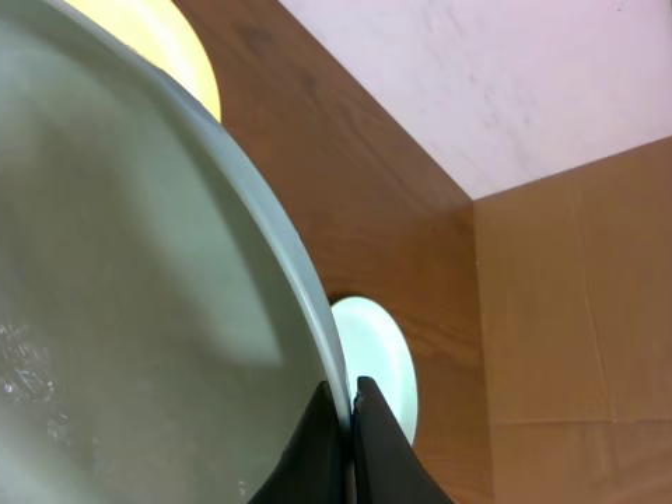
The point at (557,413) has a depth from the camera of 64.2 centimeters.
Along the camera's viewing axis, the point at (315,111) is 55.5 centimeters out.
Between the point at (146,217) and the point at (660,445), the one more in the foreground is the point at (146,217).
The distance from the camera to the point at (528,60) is 60.4 centimeters.
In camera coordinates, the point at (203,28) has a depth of 44.0 centimeters.
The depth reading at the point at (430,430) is 56.6 centimeters.
